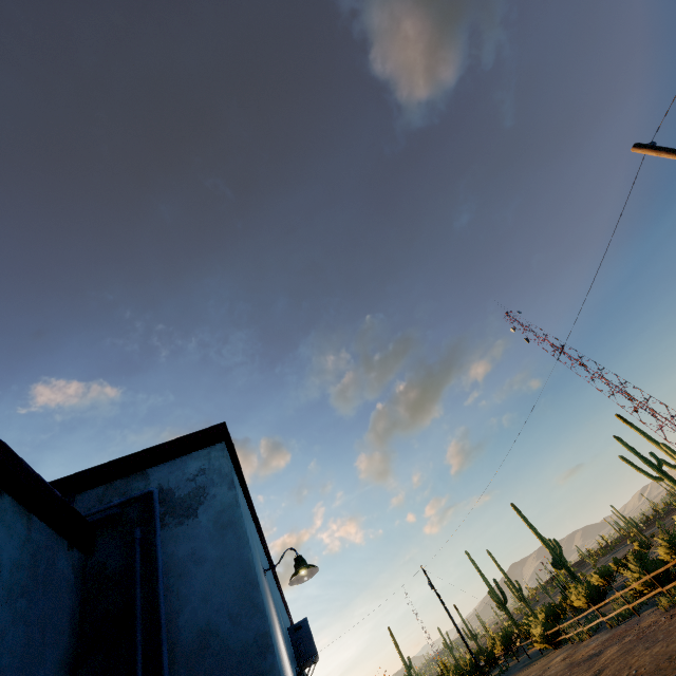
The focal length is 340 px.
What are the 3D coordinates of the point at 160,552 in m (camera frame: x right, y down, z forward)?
(-1.85, 2.23, 3.51)

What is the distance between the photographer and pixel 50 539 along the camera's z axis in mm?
3109

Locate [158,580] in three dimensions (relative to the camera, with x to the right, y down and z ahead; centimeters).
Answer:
(-176, 238, 332)

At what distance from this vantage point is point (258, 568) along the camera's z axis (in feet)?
13.1

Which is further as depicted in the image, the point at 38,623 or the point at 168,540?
the point at 168,540

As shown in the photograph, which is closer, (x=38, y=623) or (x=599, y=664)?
(x=38, y=623)

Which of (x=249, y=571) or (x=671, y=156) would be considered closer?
(x=249, y=571)

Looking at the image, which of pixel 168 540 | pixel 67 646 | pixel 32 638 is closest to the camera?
pixel 32 638

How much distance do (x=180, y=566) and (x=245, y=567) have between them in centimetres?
68

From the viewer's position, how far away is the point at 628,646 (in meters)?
9.74

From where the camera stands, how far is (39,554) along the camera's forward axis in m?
2.92

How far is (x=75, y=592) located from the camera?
325 centimetres

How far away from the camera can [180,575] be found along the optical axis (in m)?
3.46

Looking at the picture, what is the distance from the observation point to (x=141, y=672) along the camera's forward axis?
2.83m

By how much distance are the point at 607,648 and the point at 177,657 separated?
1615 cm

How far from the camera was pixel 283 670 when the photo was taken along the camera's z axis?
3355mm

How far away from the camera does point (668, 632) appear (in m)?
8.69

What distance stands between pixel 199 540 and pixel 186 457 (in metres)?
1.11

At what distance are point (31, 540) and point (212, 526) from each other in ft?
5.19

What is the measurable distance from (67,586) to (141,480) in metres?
1.22

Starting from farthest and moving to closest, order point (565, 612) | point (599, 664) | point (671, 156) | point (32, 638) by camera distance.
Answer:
point (565, 612) > point (599, 664) > point (671, 156) > point (32, 638)

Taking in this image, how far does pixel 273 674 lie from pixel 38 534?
7.80ft

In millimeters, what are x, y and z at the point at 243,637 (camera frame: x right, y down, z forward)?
(-863, 2734, 3086)
